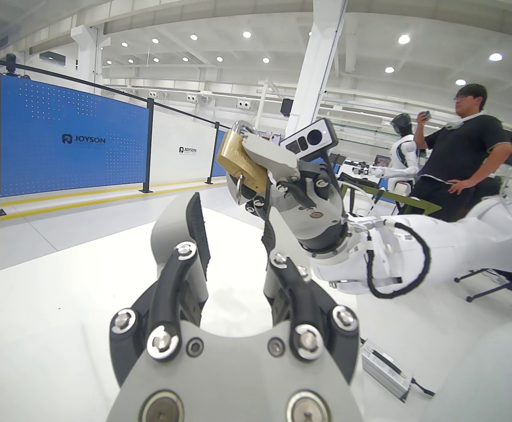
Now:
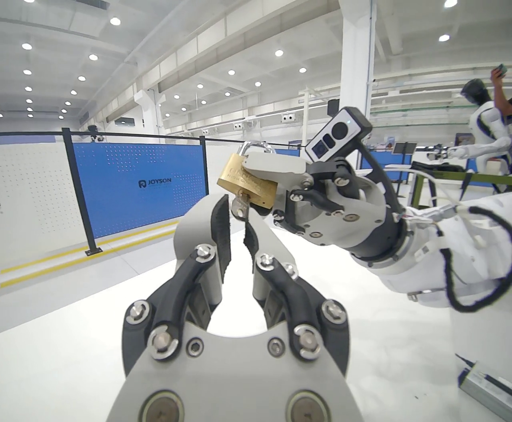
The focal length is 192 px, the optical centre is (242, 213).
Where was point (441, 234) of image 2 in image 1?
[370, 239]
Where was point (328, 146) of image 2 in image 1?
[301, 148]
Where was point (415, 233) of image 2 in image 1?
[352, 235]
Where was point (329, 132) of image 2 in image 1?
[304, 135]
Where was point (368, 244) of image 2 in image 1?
[319, 238]
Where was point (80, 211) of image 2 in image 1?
out of view
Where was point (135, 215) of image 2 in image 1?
[52, 176]
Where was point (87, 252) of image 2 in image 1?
out of view
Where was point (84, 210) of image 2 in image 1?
out of view
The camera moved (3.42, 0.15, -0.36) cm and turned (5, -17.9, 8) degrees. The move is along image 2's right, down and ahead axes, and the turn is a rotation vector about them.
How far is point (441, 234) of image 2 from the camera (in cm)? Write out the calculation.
Same point in image 1: (370, 239)
Lens distortion: too large to triangulate
Depth ≈ 15.7 cm
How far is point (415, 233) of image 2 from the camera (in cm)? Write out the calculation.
Same point in image 1: (352, 235)
Lens distortion: too large to triangulate
Depth ≈ 16.5 cm
